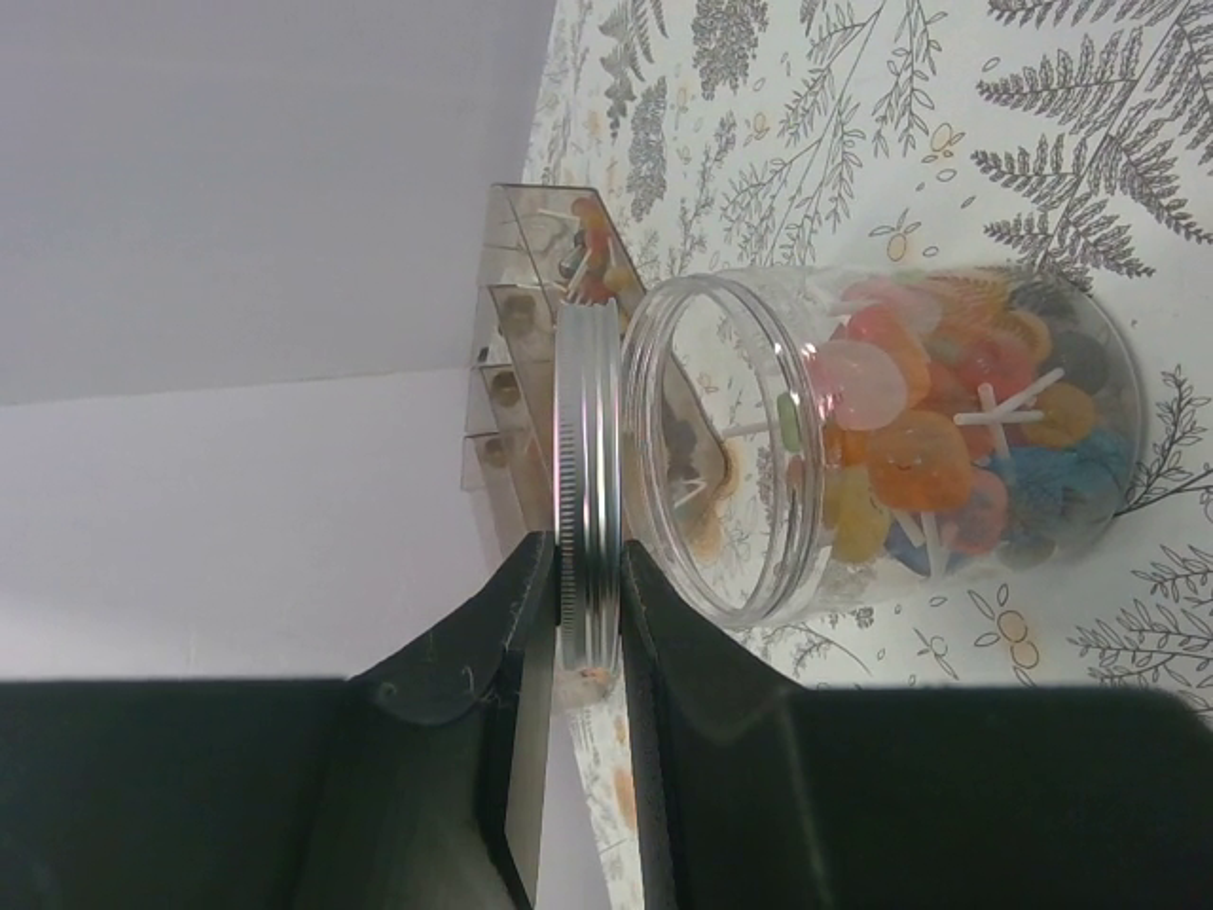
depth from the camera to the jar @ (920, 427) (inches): 6.1
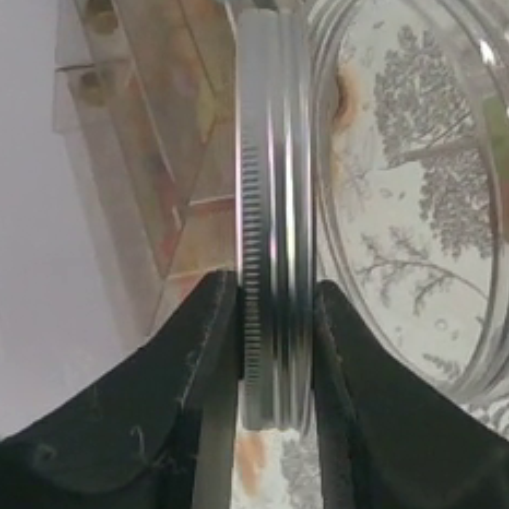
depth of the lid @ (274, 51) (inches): 5.5
